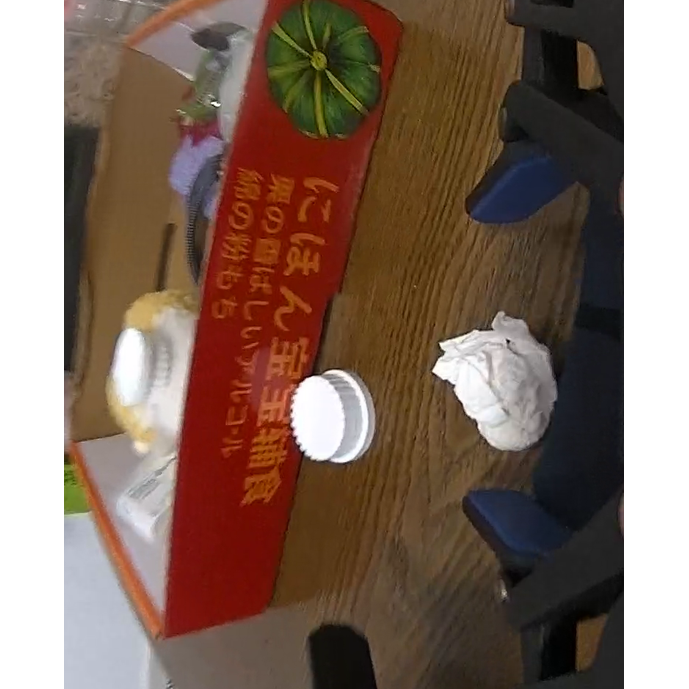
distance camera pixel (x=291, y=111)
Around 7.9 in.
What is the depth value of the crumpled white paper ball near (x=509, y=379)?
Around 6.0 in.
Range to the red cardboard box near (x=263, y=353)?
Around 9.1 in.
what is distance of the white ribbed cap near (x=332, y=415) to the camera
Around 9.0 in.
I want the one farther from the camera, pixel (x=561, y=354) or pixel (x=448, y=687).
Pixel (x=448, y=687).
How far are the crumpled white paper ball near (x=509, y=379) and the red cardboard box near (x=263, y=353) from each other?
Around 4.5 in.
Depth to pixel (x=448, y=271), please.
Around 8.0 in.
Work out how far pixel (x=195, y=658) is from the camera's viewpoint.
Around 15.8 in.
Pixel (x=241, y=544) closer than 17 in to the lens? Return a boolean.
True
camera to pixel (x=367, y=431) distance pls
Around 9.1 in.
